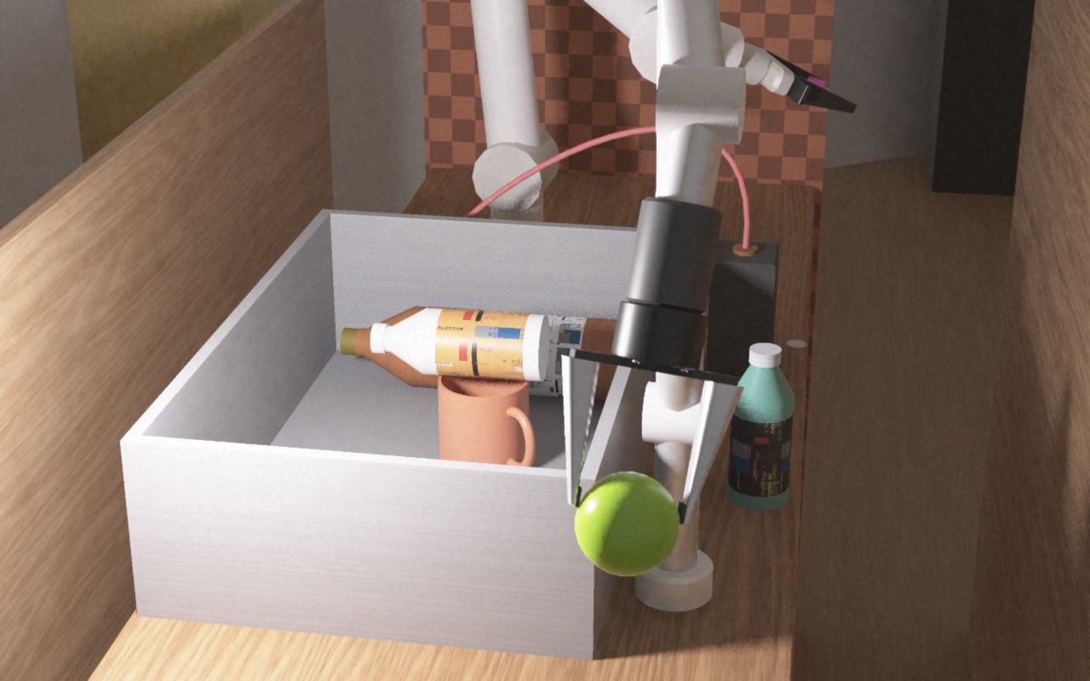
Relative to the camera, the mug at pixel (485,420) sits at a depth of 6 feet.
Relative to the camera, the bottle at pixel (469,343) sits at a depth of 6 feet.
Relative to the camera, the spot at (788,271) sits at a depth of 8 feet.
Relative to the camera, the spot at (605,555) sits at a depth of 4 feet.
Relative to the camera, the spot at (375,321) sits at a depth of 7 feet.
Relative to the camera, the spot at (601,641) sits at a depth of 5 feet.
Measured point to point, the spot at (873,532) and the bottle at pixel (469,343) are 5 feet apart.
